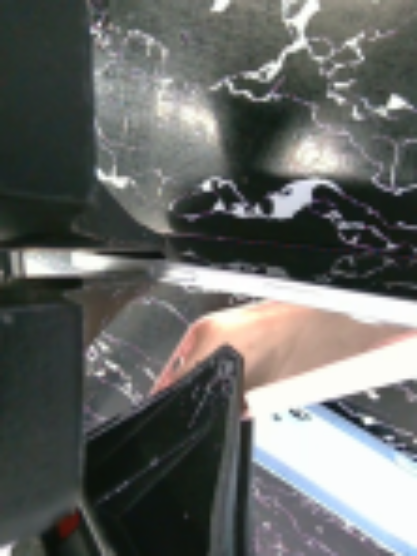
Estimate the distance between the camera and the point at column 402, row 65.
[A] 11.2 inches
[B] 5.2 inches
B
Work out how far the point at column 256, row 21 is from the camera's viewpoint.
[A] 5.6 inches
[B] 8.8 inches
A
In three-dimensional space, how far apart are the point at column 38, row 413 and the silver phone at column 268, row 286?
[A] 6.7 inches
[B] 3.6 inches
B
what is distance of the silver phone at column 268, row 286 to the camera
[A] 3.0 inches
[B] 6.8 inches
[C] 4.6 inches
C
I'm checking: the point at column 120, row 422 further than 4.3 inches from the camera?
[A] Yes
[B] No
A
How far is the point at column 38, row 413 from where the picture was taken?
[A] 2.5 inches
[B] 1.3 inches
B
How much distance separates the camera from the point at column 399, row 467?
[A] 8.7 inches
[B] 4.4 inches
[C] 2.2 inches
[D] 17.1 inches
A
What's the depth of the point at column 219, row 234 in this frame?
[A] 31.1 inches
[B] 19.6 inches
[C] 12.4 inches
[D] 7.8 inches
D
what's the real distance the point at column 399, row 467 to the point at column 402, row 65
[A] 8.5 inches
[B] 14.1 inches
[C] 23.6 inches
A
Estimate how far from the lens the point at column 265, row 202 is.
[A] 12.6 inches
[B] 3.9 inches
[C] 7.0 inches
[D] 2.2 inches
C
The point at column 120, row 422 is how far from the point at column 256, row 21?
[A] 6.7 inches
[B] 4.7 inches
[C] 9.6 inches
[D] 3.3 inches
A
